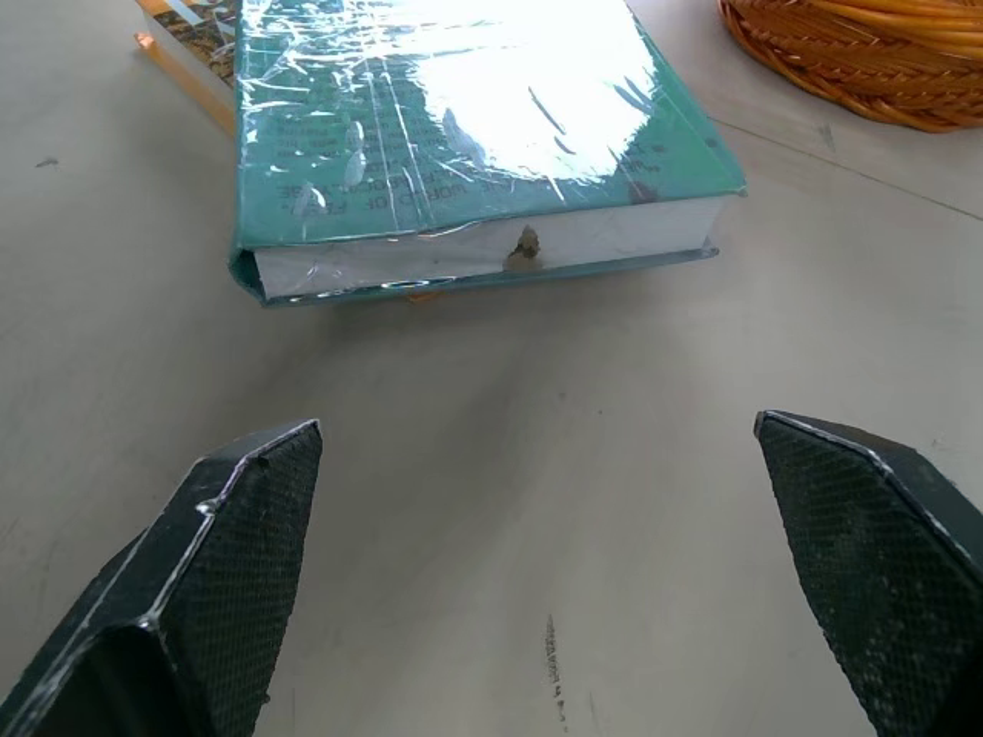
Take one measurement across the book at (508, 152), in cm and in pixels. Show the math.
True size ≈ 15.6 cm
Edges: (238, 152), (728, 152)
Size in pixels = 728 - 238 = 490 px
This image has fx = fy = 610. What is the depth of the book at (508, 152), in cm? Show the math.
Depth = focal length · true size / size in pixels = 610 · 15.6 / 490 = 19.4 cm
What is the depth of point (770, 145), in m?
0.295
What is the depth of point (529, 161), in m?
0.187
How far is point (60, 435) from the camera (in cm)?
18.4
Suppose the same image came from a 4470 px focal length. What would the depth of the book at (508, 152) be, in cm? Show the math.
Depth = focal length · true size / size in pixels = 4470 · 15.6 / 490 = 142.3 cm
